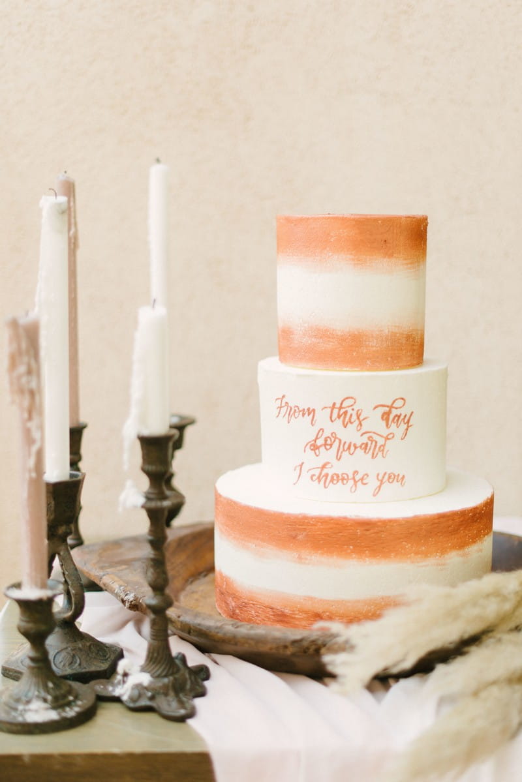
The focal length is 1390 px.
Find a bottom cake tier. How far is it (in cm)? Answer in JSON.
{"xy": [341, 549], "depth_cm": 115.8}
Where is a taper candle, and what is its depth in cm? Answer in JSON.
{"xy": [55, 334], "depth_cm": 109.0}
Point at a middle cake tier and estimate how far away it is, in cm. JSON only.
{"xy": [354, 431], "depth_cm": 118.1}
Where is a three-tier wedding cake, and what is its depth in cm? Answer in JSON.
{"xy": [346, 439], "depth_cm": 118.3}
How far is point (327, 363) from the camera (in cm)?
119.3
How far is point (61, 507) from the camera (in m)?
1.088
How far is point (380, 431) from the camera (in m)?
1.183
